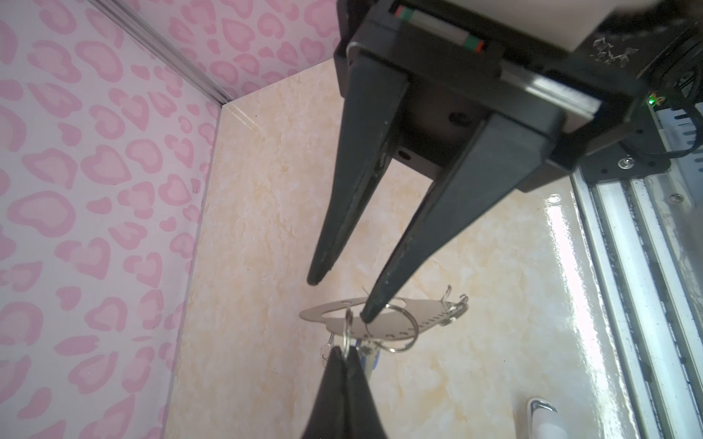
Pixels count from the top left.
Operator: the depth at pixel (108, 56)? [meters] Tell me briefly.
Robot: Pixel (108, 56) lies at roughly 0.500 m from the camera.
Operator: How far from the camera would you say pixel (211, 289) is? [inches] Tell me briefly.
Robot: The estimated depth of pixel (211, 289) from the camera is 21.0 in.
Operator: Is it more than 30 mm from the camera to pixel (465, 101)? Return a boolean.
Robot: True
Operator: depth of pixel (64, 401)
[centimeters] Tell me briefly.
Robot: From the lens, pixel (64, 401) is about 39.7 cm away.
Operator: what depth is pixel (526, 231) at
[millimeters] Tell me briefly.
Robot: Pixel (526, 231) has a depth from the camera of 320 mm.
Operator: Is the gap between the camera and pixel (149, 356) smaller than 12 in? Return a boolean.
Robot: False
